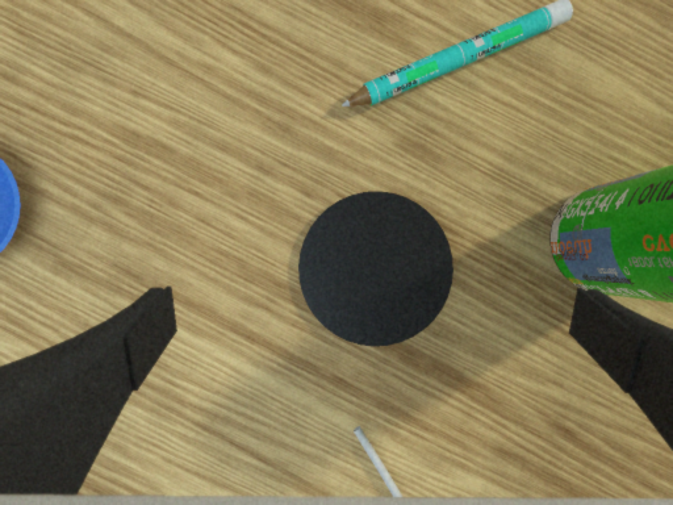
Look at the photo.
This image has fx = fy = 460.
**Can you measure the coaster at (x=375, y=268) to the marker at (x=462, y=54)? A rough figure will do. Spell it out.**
fourteen centimetres

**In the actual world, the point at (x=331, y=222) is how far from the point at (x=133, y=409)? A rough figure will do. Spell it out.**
sixteen centimetres

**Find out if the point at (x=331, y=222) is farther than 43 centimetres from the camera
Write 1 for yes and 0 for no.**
0

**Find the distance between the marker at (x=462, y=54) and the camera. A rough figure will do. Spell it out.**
twenty-seven centimetres

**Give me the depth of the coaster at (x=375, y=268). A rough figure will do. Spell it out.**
twenty-eight centimetres

